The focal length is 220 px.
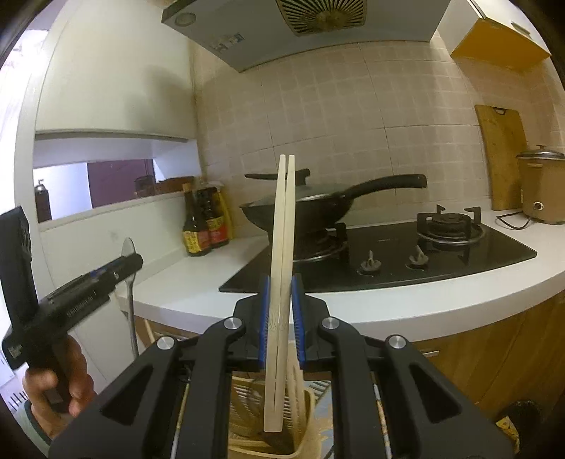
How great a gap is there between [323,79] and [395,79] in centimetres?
29.8

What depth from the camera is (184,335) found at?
0.41 m

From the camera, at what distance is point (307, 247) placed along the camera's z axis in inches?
22.19

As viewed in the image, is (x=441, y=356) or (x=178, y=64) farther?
(x=178, y=64)

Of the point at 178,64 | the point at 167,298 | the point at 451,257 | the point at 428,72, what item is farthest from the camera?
the point at 178,64

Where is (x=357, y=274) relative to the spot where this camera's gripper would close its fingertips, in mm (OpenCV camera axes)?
(146, 50, 267)

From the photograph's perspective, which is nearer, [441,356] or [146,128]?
[441,356]

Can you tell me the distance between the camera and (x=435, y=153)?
650 millimetres

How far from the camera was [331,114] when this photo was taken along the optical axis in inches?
29.33

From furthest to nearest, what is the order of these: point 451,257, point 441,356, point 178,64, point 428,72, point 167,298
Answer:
point 178,64 > point 428,72 > point 167,298 > point 451,257 > point 441,356

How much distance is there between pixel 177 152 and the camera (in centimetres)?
96.3

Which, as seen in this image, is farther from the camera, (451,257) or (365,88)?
(365,88)

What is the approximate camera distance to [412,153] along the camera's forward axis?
68.3 centimetres

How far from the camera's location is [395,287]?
12.76 inches

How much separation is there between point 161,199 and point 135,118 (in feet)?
1.08

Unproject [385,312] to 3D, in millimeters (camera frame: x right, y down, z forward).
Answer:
(149, 118, 270)

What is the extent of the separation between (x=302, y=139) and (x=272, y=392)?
33.17 inches

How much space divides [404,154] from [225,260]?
75.5cm

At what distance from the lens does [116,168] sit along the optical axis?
1.20 metres

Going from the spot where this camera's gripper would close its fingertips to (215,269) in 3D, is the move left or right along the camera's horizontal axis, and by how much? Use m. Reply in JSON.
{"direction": "left", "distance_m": 0.187}

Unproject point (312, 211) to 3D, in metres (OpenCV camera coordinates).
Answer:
(0.067, -0.040, 0.463)

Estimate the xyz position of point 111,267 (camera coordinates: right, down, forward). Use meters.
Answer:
(-0.157, 0.034, 0.152)

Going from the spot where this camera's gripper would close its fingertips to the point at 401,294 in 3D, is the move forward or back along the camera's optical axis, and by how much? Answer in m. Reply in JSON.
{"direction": "forward", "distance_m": 0.170}

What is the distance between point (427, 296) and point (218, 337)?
327 millimetres

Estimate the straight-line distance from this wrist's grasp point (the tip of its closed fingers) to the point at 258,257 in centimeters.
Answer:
49.3

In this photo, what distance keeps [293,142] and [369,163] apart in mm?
309

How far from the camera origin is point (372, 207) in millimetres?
786
